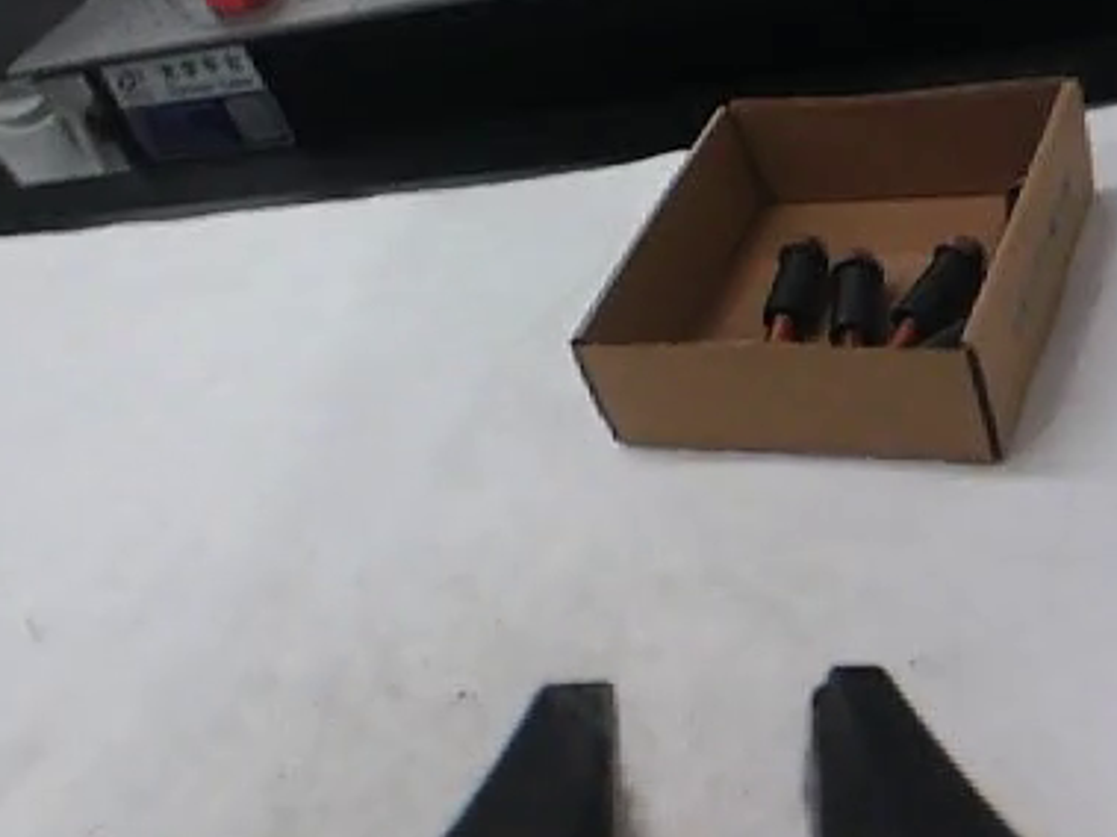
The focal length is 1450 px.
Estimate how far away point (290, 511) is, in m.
0.592
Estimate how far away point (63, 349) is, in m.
0.765
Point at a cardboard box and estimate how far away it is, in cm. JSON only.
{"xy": [891, 178], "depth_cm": 62.9}
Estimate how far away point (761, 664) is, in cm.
45.4
